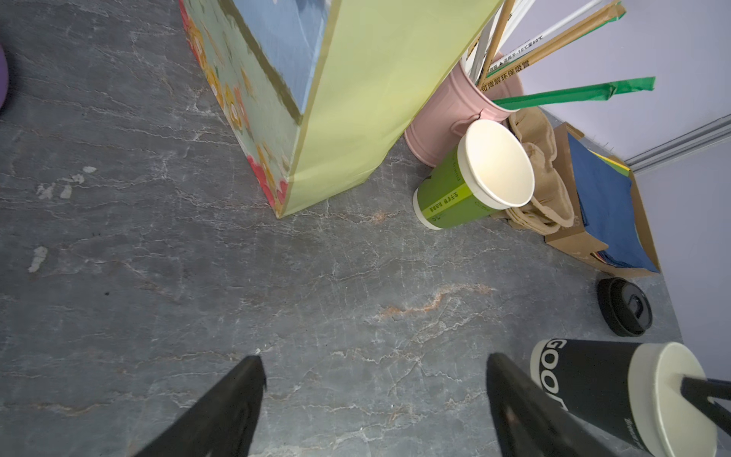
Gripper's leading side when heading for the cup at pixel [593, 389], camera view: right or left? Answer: right
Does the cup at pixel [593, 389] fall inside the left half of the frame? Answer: no
